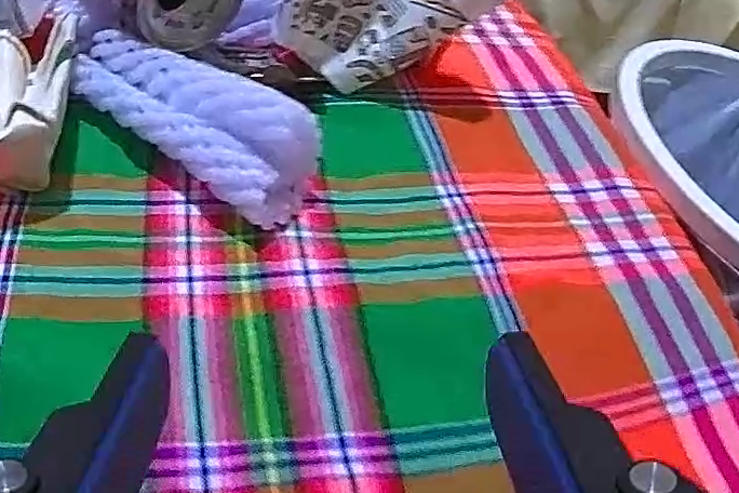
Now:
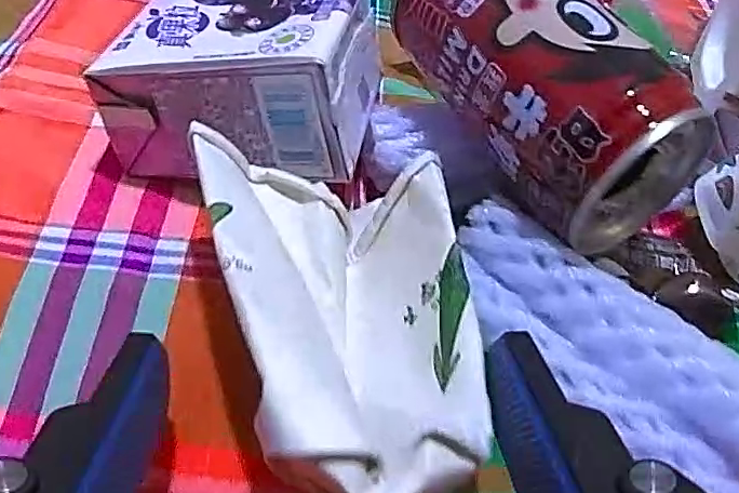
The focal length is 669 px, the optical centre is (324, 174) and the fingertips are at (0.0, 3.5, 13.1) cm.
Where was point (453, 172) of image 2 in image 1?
[92, 21]
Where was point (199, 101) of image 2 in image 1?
out of view
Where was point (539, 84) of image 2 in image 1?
out of view
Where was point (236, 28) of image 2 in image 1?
out of view
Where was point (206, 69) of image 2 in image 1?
out of view
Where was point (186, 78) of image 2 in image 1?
out of view
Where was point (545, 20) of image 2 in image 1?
out of view
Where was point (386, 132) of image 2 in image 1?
[61, 10]
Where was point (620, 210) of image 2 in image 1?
[192, 21]
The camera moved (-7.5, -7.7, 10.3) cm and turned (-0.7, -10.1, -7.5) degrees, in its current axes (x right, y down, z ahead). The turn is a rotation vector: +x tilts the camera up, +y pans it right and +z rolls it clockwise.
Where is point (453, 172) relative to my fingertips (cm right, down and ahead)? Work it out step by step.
In image 1: (92, 21)
Lens distortion: too large to triangulate
Depth by eye: about 17.6 cm
Right of the camera = (x - centre x) * depth / focal length = (453 - 324) * 17.6 / 669 = 3.4 cm
Down from the camera = (y - centre y) * depth / focal length = (172 - 174) * 17.6 / 669 = -0.1 cm
Offset = (right, down, depth) - fingertips = (3.4, -0.1, 17.6) - (0.0, 3.5, 13.1) = (3.4, -3.6, 4.5) cm
Between the fingers? no
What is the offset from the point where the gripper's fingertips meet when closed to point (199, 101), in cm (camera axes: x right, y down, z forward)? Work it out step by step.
In image 1: out of view, so can't triangulate
Depth by eye: about 16.8 cm
Right of the camera = (x - centre x) * depth / focal length = (199 - 324) * 16.8 / 669 = -3.1 cm
Down from the camera = (y - centre y) * depth / focal length = (101 - 174) * 16.8 / 669 = -1.8 cm
Offset = (right, down, depth) - fingertips = (-3.1, -1.8, 16.8) - (0.0, 3.5, 13.1) = (-3.1, -5.3, 3.7) cm
Between the fingers? no
